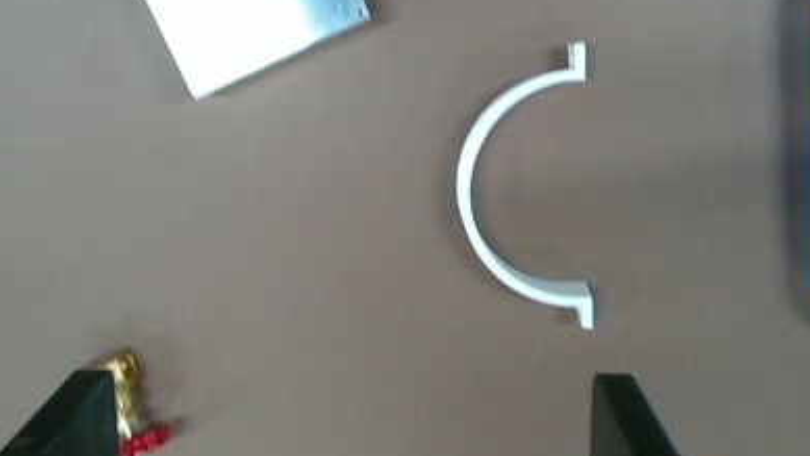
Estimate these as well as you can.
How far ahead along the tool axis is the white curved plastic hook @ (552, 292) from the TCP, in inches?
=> 15.5 in.
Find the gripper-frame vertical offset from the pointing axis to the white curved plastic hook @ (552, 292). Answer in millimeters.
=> Down: 98 mm.
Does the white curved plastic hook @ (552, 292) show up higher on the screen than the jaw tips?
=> Yes.
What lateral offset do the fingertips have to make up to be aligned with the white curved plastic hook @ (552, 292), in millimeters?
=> Right: 114 mm.
